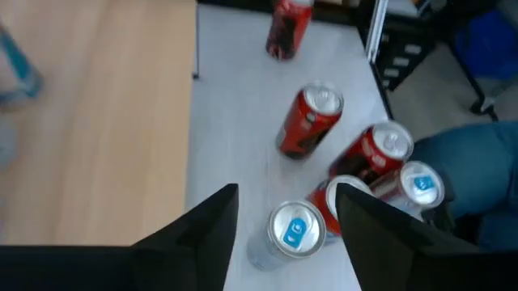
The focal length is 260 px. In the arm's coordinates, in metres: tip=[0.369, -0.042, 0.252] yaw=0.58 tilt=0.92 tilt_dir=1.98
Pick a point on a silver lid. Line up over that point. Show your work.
Silver lid: at (295, 225)
Where the gripper would land: (245, 246)
Offset right in the image ≈ 0.047 m
Offset up in the image ≈ 0.022 m
Image right, in the arm's axes = (cos(yaw), sin(yaw)) = (cos(0.58), sin(0.58)) = (0.836, 0.548)
Image up, in the arm's axes = (-sin(yaw), cos(yaw)) = (-0.548, 0.836)
Move = offset right × image right + offset up × image up = 0.047 × (0.836, 0.548) + 0.022 × (-0.548, 0.836) = (0.027, 0.044) m
Target = tip + move = (0.369, -0.042) + (0.027, 0.044) = (0.396, 0.002) m
Distance to move = √(0.027² + 0.044²) = 0.052 m
Already lined up (within 0.02 m)? 0.052 ≥ 0.02, so no
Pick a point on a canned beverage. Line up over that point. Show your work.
Canned beverage: at (317, 106)
Where the gripper would land: (245, 246)
Offset right in the image ≈ 0.088 m
Offset up in the image ≈ 0.172 m
Image right, in the arm's axes = (cos(yaw), sin(yaw)) = (cos(0.58), sin(0.58)) = (0.836, 0.548)
Image up, in the arm's axes = (-sin(yaw), cos(yaw)) = (-0.548, 0.836)
Move = offset right × image right + offset up × image up = 0.088 × (0.836, 0.548) + 0.172 × (-0.548, 0.836) = (-0.021, 0.192) m
Target = tip + move = (0.369, -0.042) + (-0.021, 0.192) = (0.348, 0.150) m
Distance to move = √((-0.021)² + 0.192²) = 0.193 m
Already lined up (within 0.02 m)? 0.193 ≥ 0.02, so no
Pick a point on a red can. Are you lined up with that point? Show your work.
Red can: at (376, 154)
Where the gripper would land: (245, 246)
Offset right in the image ≈ 0.162 m
Offset up in the image ≈ 0.118 m
Image right, in the arm's axes = (cos(yaw), sin(yaw)) = (cos(0.58), sin(0.58)) = (0.836, 0.548)
Image up, in the arm's axes = (-sin(yaw), cos(yaw)) = (-0.548, 0.836)
Move = offset right × image right + offset up × image up = 0.162 × (0.836, 0.548) + 0.118 × (-0.548, 0.836) = (0.071, 0.187) m
Target = tip + move = (0.369, -0.042) + (0.071, 0.187) = (0.440, 0.145) m
Distance to move = √(0.071² + 0.187²) = 0.200 m
Lined up (within 0.02 m)? 0.200 ≥ 0.02, so no
